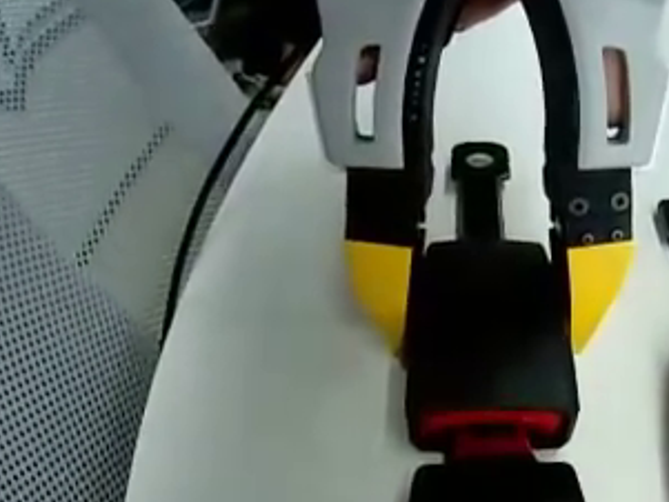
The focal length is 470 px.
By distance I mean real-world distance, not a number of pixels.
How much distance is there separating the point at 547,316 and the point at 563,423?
3.3cm

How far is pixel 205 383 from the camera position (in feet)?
0.58

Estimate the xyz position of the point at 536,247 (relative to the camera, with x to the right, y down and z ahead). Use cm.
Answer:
(6.8, -0.2, 15.0)

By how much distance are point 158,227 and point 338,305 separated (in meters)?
0.11

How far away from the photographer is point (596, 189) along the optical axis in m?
0.12

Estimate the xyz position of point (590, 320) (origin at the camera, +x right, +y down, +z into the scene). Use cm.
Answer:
(7.9, 2.1, 13.1)

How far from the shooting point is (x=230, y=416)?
16.4 centimetres

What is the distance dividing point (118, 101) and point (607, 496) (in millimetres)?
272

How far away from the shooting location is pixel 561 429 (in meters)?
0.11

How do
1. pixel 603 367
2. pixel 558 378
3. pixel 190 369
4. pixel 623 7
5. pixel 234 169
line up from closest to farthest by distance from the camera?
pixel 623 7, pixel 558 378, pixel 603 367, pixel 190 369, pixel 234 169

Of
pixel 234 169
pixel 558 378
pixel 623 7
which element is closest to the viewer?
pixel 623 7

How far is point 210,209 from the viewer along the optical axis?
25.4 centimetres

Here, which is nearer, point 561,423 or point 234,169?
point 561,423

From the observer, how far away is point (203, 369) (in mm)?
180

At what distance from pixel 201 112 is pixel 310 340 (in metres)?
0.16

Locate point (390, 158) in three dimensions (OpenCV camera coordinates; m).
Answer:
(0.014, -0.025, 0.124)

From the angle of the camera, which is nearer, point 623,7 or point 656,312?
point 623,7

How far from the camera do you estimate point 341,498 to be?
134 millimetres

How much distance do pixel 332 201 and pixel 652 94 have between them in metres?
0.16

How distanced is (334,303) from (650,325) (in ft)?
0.41

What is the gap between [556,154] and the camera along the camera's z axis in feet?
0.39

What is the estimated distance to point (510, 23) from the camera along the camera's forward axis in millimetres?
370

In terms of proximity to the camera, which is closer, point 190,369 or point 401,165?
point 401,165
